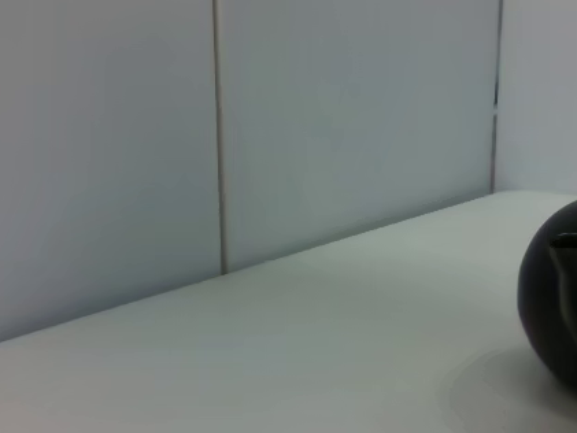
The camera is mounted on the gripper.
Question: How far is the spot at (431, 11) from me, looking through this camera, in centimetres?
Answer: 77.6 cm

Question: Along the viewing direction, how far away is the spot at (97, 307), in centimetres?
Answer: 52.8 cm

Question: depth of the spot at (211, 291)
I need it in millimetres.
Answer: 565 mm

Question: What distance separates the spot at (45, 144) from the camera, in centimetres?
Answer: 48.2 cm

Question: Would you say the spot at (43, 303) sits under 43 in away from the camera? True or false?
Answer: true

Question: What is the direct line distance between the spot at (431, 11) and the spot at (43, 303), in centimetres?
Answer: 46.0 cm

